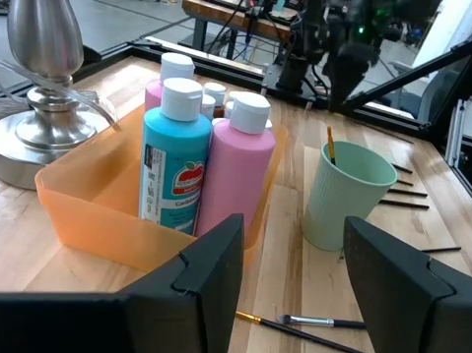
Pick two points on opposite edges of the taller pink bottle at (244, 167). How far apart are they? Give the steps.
True size ≈ 4.6 cm
Edge pixels: (208, 161), (267, 172)
Apparent size = √((267 - 208)² + (172 - 161)²) = 60 px
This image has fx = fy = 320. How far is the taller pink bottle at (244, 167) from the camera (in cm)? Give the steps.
Distance from the camera = focal length × true size / apparent size = 320 × 4.6 / 60 = 24.5 cm
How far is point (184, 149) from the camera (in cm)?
22.6
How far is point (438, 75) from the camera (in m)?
0.753
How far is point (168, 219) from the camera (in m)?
0.263
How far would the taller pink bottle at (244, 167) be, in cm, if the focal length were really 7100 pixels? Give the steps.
Distance from the camera = focal length × true size / apparent size = 7100 × 4.6 / 60 = 544.3 cm
